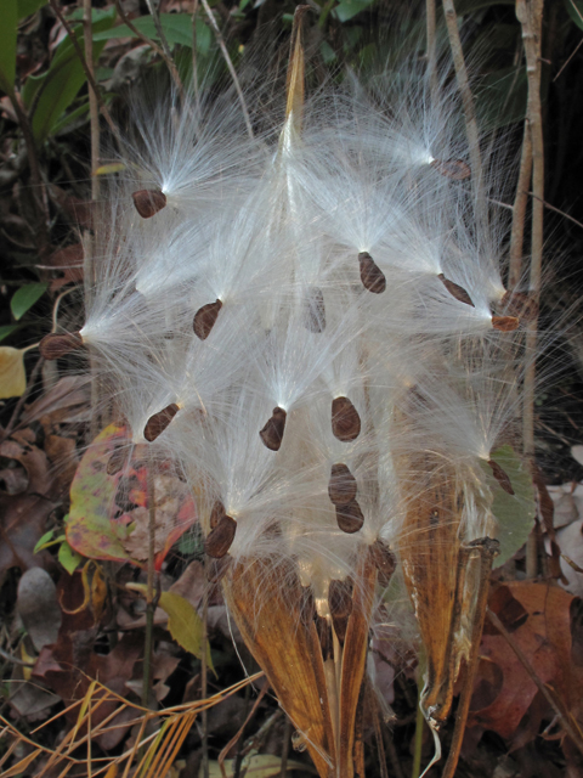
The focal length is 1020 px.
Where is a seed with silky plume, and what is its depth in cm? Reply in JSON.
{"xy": [383, 562], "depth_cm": 16.8}
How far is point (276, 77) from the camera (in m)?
0.225
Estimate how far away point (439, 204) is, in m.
0.188
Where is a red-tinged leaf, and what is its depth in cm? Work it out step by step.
Position in the image: (124, 502)
Edges: (92, 444), (160, 567)
Size in pixels = sqrt((160 - 92)^2 + (567 - 444)^2) = 141 px
Real size ≈ 3.0 cm
Distance = focal length * real size / size in pixels = 1020 * 3.0 / 141 = 21.7 cm
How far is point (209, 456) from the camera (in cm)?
17.4
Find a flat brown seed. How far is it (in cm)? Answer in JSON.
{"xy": [345, 419], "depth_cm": 15.7}
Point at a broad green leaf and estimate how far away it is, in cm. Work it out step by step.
Position in the image: (511, 505)
Edges: (507, 445), (513, 554)
Size in pixels = sqrt((513 - 507)^2 + (554 - 445)^2) = 109 px
Real size ≈ 2.2 cm
Distance = focal length * real size / size in pixels = 1020 * 2.2 / 109 = 20.6 cm
